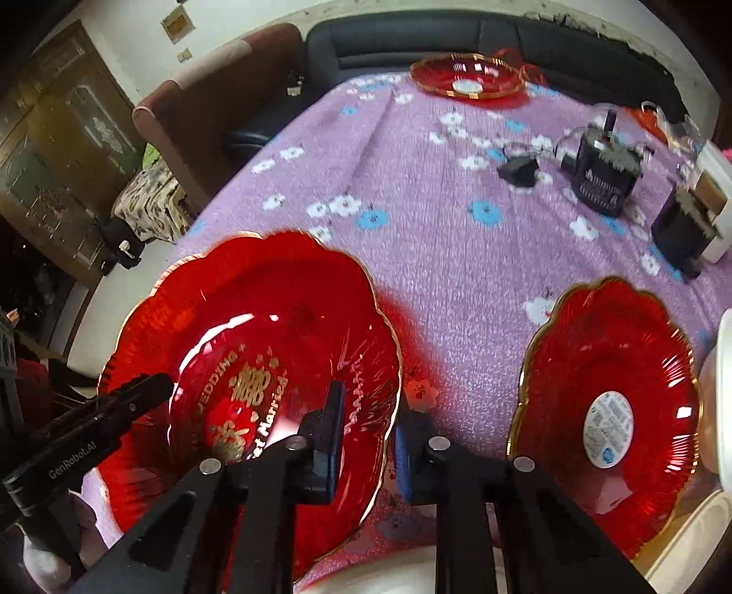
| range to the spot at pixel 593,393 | 11.2 centimetres. |
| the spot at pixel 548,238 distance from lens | 16.2 centimetres. |
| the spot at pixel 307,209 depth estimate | 21.9 centimetres. |
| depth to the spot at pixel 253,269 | 16.6 centimetres. |
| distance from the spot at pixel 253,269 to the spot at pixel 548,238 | 20.2 centimetres. |
